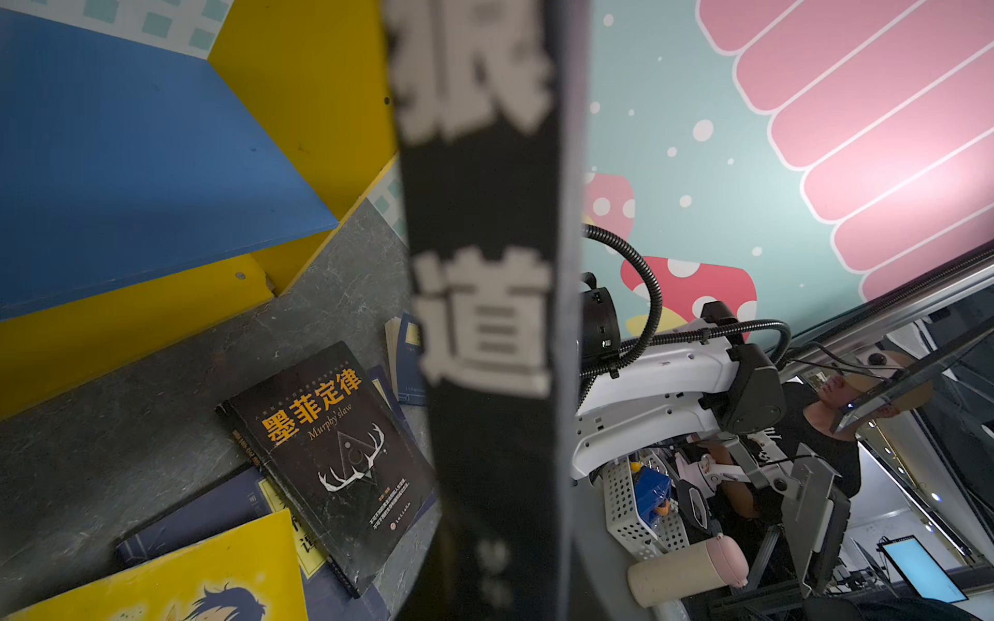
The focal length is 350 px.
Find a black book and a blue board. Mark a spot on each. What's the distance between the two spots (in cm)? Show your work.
Black book: pixel (316, 432), depth ≈ 36.4 cm
Blue board: pixel (150, 184), depth ≈ 24.8 cm
Difference across the image ≈ 21.5 cm
Depth difference = 36.4 − 24.8 = 11.6 cm
Straight-line distance = √(difference across the image² + depth difference²) = √(21.5² + 11.6²) = 24.4 cm
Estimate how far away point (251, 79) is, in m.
0.354
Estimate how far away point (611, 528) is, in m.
0.723
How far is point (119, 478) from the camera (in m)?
0.262
